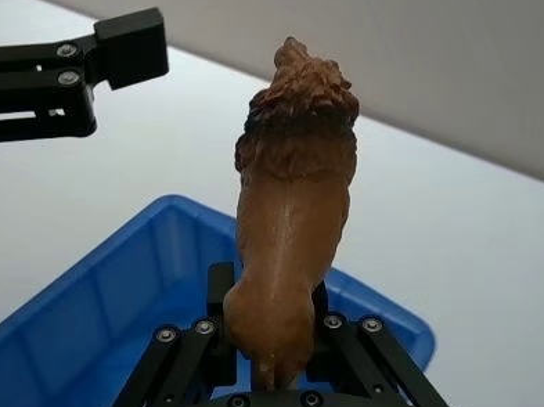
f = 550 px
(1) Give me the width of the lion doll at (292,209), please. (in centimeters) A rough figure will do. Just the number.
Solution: 3
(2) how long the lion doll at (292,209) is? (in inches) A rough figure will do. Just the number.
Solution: 4
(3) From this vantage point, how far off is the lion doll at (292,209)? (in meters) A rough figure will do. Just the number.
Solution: 0.15
